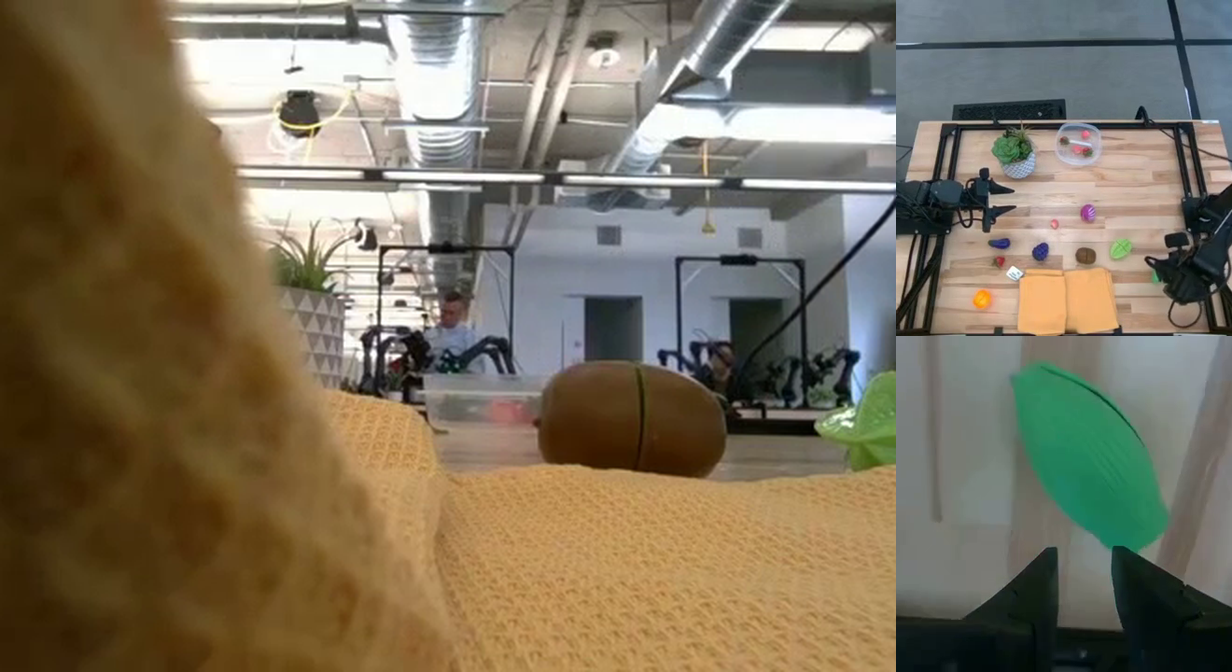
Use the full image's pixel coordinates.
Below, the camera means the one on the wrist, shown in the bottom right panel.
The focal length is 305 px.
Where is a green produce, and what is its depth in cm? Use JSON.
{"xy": [1089, 457], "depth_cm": 11.8}
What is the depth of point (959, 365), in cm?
14.0
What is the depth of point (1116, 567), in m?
0.10
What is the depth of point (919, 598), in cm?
19.2
